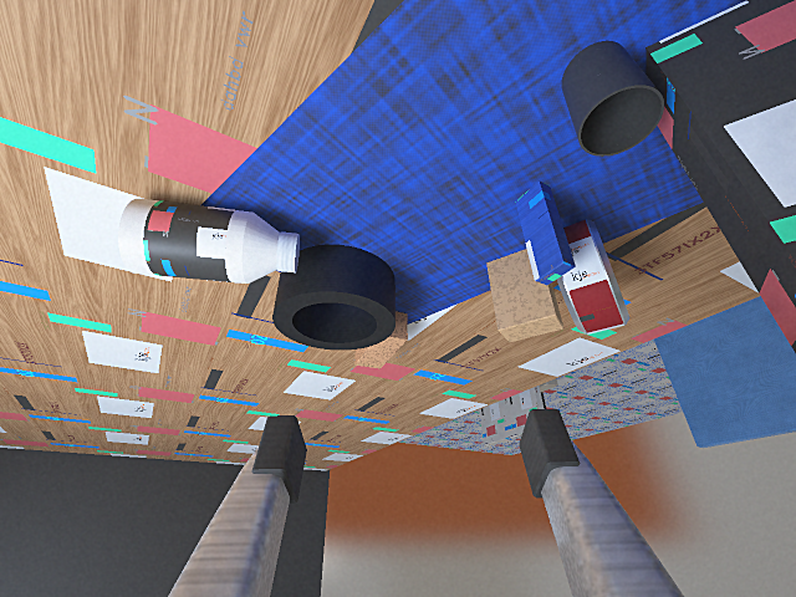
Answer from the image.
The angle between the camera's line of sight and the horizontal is 32 deg.
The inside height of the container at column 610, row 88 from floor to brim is 4 cm.
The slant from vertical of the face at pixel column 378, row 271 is 0 deg.
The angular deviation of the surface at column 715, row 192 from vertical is 0 deg.
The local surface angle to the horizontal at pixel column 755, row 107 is 90 deg.
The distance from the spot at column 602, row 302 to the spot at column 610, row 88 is 14 cm.
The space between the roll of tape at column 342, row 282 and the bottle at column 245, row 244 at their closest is 1 cm.
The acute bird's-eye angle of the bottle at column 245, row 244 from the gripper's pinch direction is 12 deg.
